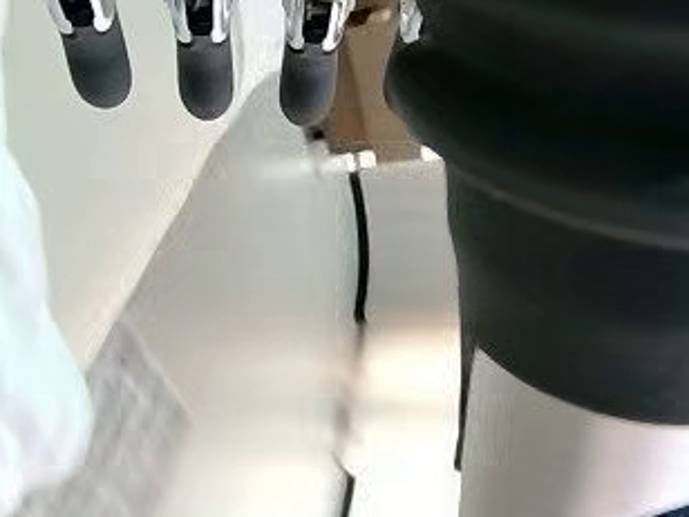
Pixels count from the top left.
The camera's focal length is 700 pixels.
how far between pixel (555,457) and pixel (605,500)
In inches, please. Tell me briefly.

It comes to 0.3 in.

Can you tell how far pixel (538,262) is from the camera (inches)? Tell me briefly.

Depth: 2.8 in.

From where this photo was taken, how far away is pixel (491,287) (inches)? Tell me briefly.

Pixel (491,287) sits about 3.1 in away.

